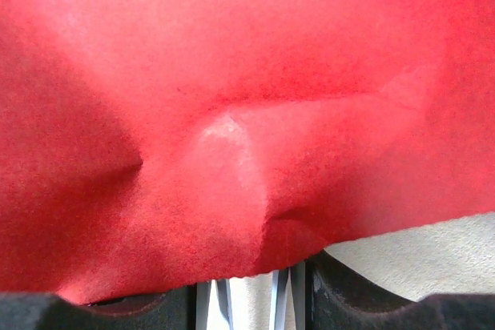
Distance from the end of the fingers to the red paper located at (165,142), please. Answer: Approximately 77 mm
